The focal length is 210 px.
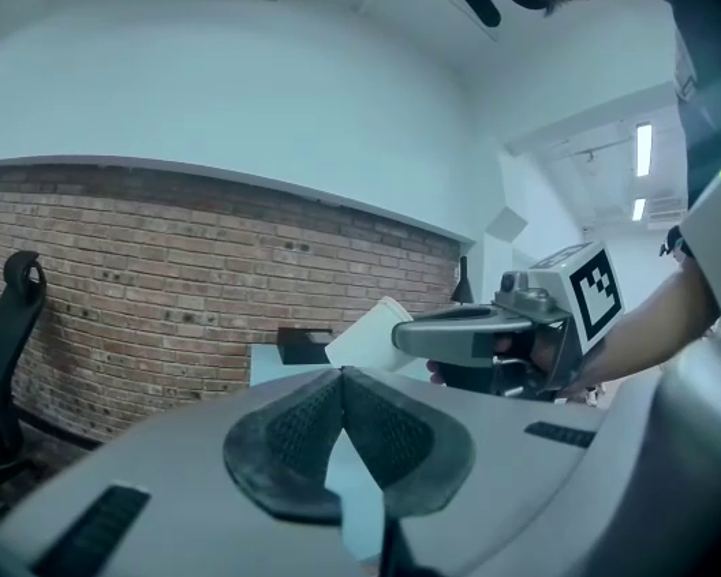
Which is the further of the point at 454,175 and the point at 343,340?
the point at 454,175

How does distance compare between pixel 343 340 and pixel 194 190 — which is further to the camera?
pixel 194 190

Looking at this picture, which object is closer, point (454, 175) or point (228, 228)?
point (228, 228)

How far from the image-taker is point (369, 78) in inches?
32.57

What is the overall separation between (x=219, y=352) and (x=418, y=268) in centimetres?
110.9

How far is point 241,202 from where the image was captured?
736mm

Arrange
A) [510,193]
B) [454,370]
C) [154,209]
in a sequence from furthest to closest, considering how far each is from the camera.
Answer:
[510,193] > [154,209] > [454,370]

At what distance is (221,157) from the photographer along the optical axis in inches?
22.43

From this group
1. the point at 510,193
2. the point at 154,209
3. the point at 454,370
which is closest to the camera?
the point at 454,370

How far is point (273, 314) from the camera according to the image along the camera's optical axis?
841 millimetres

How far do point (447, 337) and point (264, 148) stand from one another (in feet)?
2.859

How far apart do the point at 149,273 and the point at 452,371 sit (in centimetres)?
100.5

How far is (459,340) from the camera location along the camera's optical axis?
14.6 centimetres

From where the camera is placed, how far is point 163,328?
622 mm

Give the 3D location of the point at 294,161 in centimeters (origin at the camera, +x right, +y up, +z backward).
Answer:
(-25.6, 50.2, -70.0)

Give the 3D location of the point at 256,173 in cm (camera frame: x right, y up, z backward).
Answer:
(-38.3, 42.3, -63.7)

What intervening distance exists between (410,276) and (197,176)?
1.174 meters

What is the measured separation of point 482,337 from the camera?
139 mm

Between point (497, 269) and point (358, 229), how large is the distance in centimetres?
101.4

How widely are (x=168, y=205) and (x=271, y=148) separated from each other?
48.9 cm

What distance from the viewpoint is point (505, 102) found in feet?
3.331

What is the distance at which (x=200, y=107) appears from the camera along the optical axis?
0.488m

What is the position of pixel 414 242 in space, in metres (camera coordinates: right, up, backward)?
(0.319, 0.268, -1.183)
